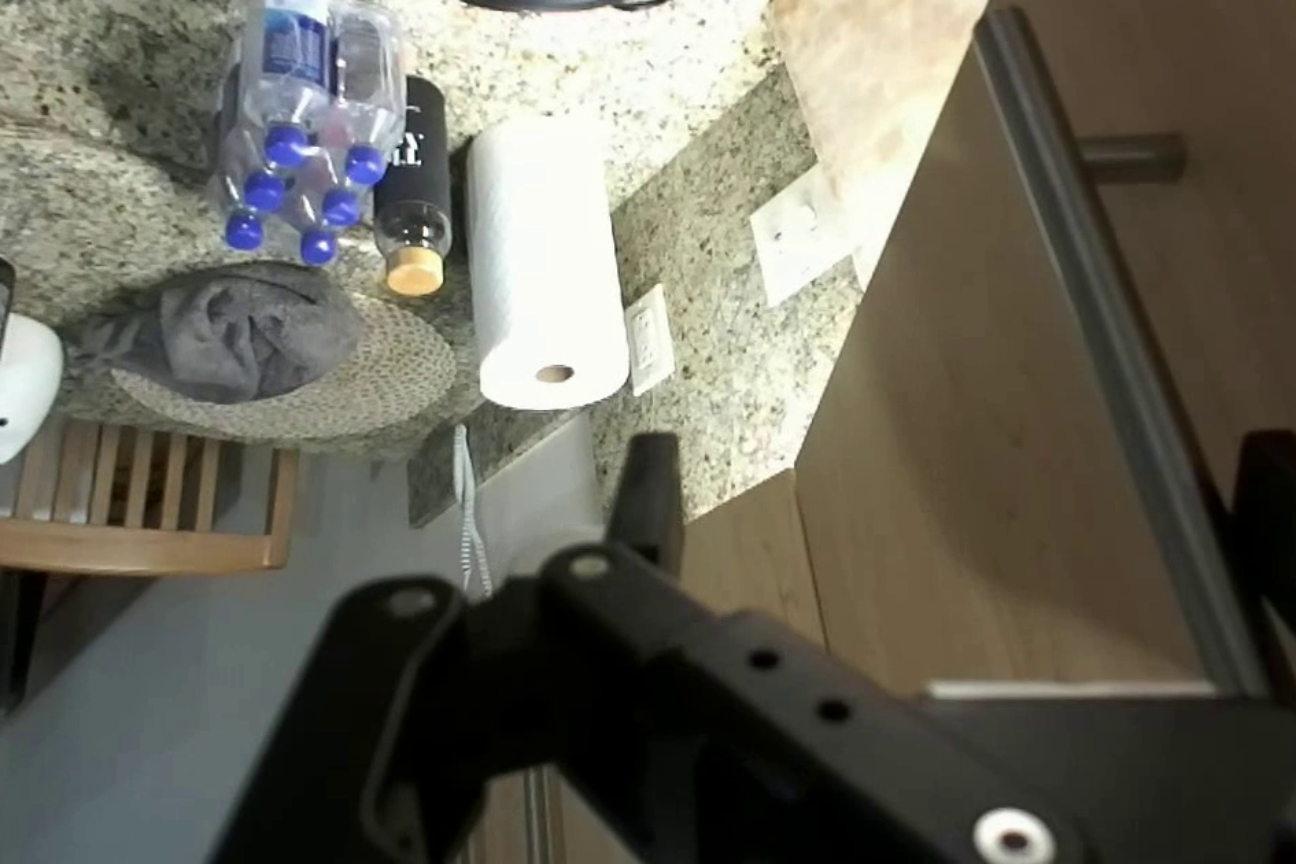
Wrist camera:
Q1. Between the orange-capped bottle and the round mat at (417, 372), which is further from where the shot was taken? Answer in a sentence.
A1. The round mat is deeper.

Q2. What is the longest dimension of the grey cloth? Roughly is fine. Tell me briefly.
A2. Maybe 32 cm.

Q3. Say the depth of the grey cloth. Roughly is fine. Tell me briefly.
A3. About 107 cm.

